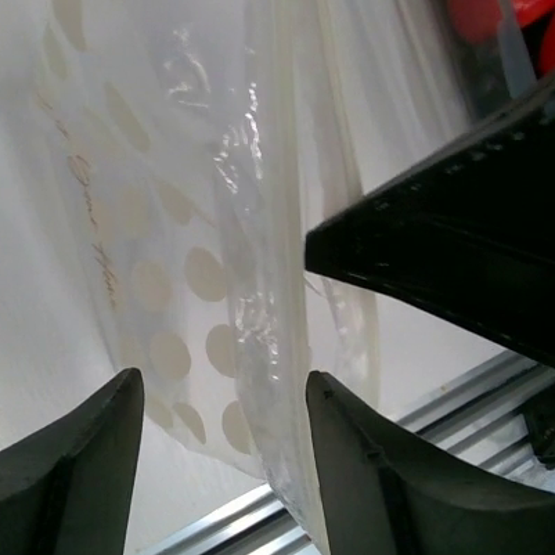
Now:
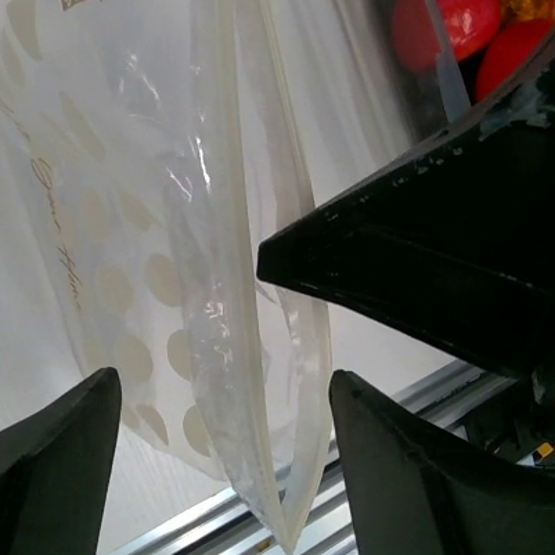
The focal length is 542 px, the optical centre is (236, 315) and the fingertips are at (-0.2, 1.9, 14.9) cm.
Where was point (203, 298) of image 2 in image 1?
[248, 290]
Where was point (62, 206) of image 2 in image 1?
[100, 203]
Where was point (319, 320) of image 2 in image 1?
[367, 311]
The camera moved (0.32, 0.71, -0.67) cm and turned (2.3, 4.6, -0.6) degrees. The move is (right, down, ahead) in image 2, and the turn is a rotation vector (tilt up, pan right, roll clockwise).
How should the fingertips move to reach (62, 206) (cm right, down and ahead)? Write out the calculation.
Match in image 1: (100, 203)
Lens distortion: too large to triangulate
Estimated depth ≈ 35.5 cm
Right of the camera = (x - centre x) × depth / focal length = (62 - 236) × 35.5 / 542 = -11.4 cm
Down from the camera = (y - centre y) × depth / focal length = (206 - 315) × 35.5 / 542 = -7.1 cm
Offset = (right, down, depth) - fingertips = (-11.4, -7.1, 35.5) - (-0.2, 1.9, 14.9) = (-11.2, -9.0, 20.6) cm
Would closing now pinch that exact spot? no
